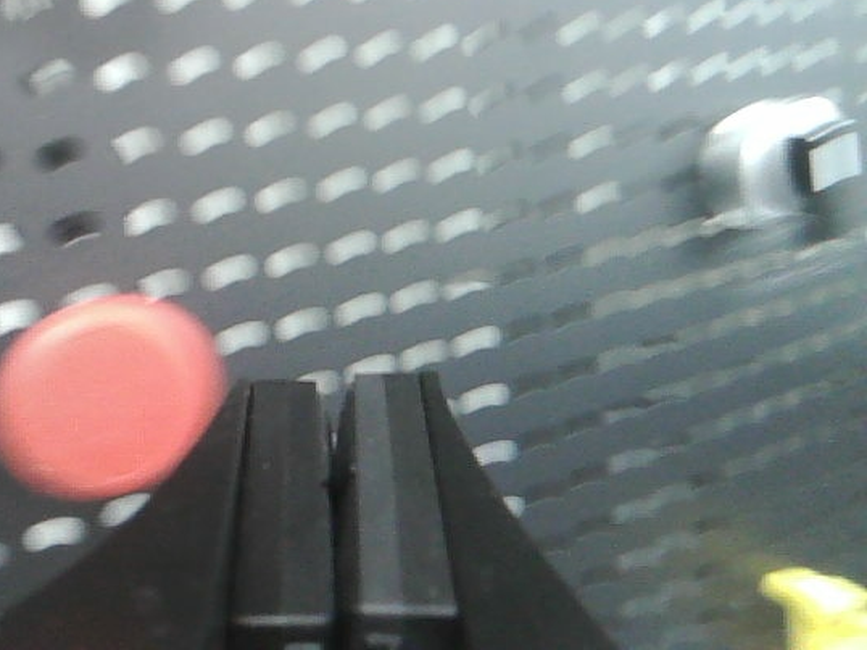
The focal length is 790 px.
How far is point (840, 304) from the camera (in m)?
0.272
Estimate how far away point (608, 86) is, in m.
0.228
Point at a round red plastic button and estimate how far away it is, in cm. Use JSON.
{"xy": [102, 394], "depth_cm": 15.6}
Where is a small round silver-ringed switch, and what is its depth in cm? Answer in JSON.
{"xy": [780, 166], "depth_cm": 24.1}
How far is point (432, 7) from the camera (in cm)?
20.4
